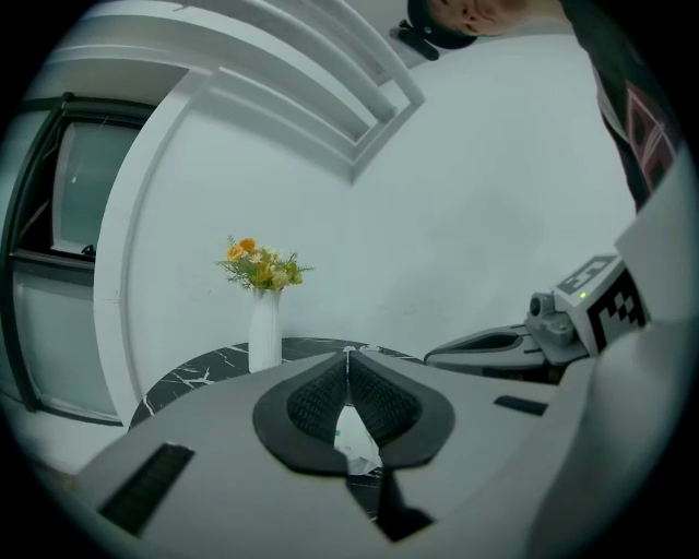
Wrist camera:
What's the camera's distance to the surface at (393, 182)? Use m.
0.744 m

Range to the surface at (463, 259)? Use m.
0.506 m

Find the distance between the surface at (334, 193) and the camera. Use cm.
88.2 cm

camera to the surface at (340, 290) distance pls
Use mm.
924 mm

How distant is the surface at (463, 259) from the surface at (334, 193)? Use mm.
739 mm

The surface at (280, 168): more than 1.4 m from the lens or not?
No

